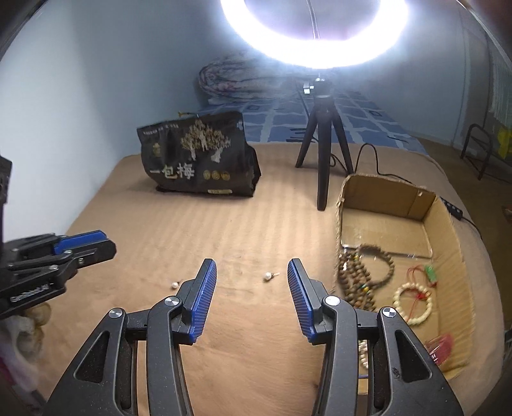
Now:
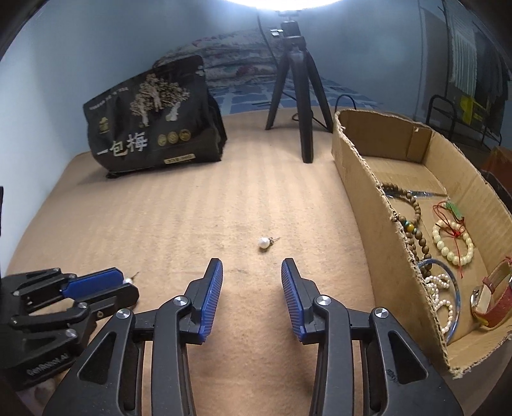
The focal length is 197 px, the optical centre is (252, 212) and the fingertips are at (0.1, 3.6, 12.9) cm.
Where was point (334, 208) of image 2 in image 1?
[324, 259]
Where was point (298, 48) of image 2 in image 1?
[326, 108]
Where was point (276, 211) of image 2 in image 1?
[282, 253]
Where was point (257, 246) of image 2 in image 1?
[262, 277]
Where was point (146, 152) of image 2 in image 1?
[193, 181]
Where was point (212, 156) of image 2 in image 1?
[246, 193]
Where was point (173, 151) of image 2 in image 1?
[215, 185]
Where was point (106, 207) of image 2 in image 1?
[157, 221]
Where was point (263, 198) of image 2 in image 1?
[275, 242]
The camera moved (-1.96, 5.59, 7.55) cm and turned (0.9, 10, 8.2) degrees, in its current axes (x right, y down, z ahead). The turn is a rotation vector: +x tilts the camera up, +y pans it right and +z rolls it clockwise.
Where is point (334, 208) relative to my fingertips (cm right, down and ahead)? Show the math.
Match in image 1: (324, 259)
Lens distortion: small
Corrected for the turn = (324, 259) rotated by (-0.9, -10, -8.2) degrees = (293, 252)
Disparity in y = 252 - 208 = 44 px
Pixels from centre = 252 - 212 = 40 px
Depth = (focal length * move down - pixels from centre * move ahead) / disparity = (197 * 5.59 - 40 * 7.55) / 44 = (1101.23 - 302) / 44 = 799.23 / 44 = 18.2 cm
Right of the camera: about 8.1 cm
Down from the camera: about -0.4 cm
From the fingertips = (right, down, depth) - fingertips = (8.1, -0.4, 18.2) - (0.1, 3.6, 12.9) = (8.0, -4.0, 5.3) cm
Would the fingertips close on that exact spot? no
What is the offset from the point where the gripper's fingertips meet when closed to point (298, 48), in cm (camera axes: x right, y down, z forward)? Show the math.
Match in image 1: (326, 108)
Lens distortion: too large to triangulate
Depth: about 18.8 cm
Right of the camera: about 6.2 cm
Down from the camera: about -21.8 cm
From the fingertips = (right, down, depth) - fingertips = (6.2, -21.8, 18.8) - (0.1, 3.6, 12.9) = (6.1, -25.4, 5.9) cm
Would the fingertips close on that exact spot? no
